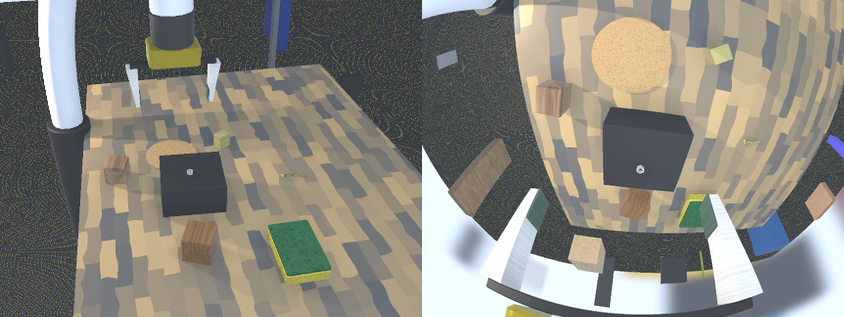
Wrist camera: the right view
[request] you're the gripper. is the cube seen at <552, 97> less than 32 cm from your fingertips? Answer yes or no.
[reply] Yes
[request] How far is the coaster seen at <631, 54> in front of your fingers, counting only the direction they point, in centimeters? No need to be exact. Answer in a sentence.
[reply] The gripper's remaining advance to be level with the coaster seen at <631, 54> is 16 cm.
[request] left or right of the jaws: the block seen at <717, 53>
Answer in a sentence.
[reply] Relative to the end effector, the block seen at <717, 53> falls on the right.
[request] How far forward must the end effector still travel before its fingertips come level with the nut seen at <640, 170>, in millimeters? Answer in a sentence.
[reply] For the fingertips to be even with the nut seen at <640, 170>, the arm must advance 100 mm.
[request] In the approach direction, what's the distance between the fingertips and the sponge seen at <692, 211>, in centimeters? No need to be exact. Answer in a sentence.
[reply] The fingertips would come level with the sponge seen at <692, 211> after a forward move of 13 cm.
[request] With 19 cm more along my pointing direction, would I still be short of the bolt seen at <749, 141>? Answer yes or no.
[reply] No
